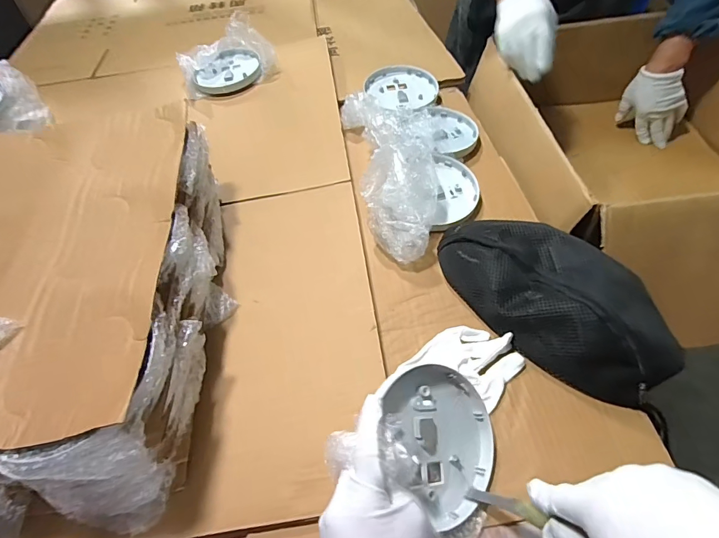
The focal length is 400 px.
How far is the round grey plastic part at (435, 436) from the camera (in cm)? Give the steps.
Edges: (416, 366), (465, 522)
True size ≈ 14.9 cm
Size in pixels = √((465 − 416)² + (522 − 366)²) = 164 px
Distance from the camera = focal length × true size / size in pixels = 400 × 14.9 / 164 = 36.3 cm
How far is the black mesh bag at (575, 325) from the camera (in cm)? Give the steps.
Edges: (449, 229), (672, 376)
True size ≈ 30.7 cm
Size in pixels = √((672 − 449)² + (376 − 229)²) = 267 px
Distance from the camera = focal length × true size / size in pixels = 400 × 30.7 / 267 = 46.0 cm
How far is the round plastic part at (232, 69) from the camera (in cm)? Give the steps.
Edges: (193, 82), (261, 63)
True size ≈ 14.0 cm
Size in pixels = √((261 − 193)² + (82 − 63)²) = 71 px
Distance from the camera = focal length × true size / size in pixels = 400 × 14.0 / 71 = 78.9 cm
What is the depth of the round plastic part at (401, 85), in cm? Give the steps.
Edges: (363, 87), (439, 87)
True size ≈ 14.6 cm
Size in pixels = 439 − 363 = 76 px
Distance from the camera = focal length × true size / size in pixels = 400 × 14.6 / 76 = 76.8 cm
